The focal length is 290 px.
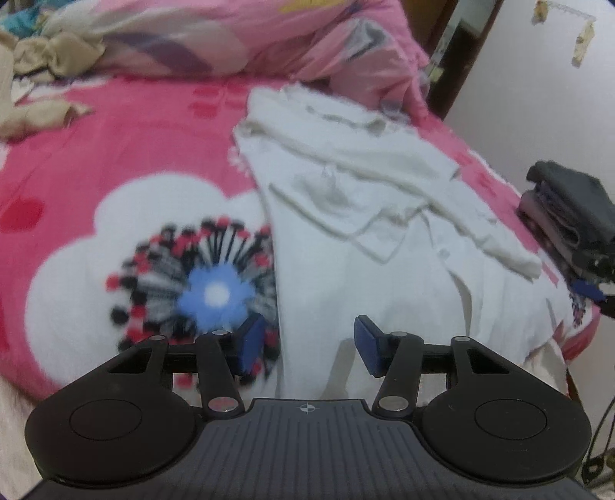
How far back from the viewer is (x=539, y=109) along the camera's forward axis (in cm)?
110.7

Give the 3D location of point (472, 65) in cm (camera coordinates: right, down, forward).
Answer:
(119.6, -140.2, 155.2)

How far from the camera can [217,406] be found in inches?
2.40

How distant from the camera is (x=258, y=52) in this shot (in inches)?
19.38

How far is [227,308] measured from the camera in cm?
15.9

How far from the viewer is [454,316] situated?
20.9 cm

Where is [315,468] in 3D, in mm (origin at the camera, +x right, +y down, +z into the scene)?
(1, 40, 44)

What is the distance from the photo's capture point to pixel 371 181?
0.30 m

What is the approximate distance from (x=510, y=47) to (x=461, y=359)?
2.22 metres

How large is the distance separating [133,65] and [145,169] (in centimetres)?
36.3

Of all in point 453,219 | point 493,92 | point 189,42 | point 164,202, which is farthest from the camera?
point 493,92

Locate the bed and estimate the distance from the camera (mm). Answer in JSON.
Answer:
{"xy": [115, 153], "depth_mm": 214}

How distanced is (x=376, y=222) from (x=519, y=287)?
7.81 inches

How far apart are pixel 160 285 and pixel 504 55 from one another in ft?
7.35

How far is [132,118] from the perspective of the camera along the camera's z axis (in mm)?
272

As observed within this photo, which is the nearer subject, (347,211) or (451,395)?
(451,395)

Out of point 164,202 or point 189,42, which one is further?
point 189,42

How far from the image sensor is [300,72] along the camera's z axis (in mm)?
566
